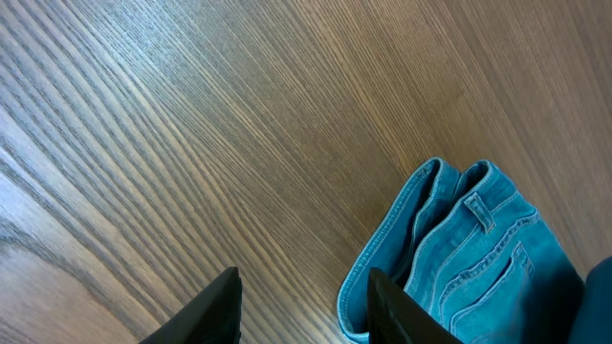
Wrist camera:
Query: i need the depth for the point at x=145, y=267
A. 423mm
B. 206mm
Result: B.
Query: Can you see whether the point at x=188, y=63 or the point at x=555, y=151 is farther from the camera?
A. the point at x=188, y=63
B. the point at x=555, y=151
Result: B.
Query: So how far away from us is the point at x=491, y=140 in this picture?
A. 109mm
B. 155mm
C. 219mm
D. 309mm
Result: D.
Query: Any idea how far the point at x=491, y=140 is from the point at x=270, y=251?
A. 507mm
B. 1056mm
C. 243mm
Result: C.
Query: I want to know how far the point at x=161, y=297 is from the camera.
A. 212mm
B. 307mm
Result: A.
Query: Find out if the point at x=129, y=273 is farther than 100mm from the camera
A. Yes
B. No
Result: A.
Query: what is distance of the point at x=270, y=251 to the camera
A. 362mm
B. 236mm
C. 554mm
Result: B.
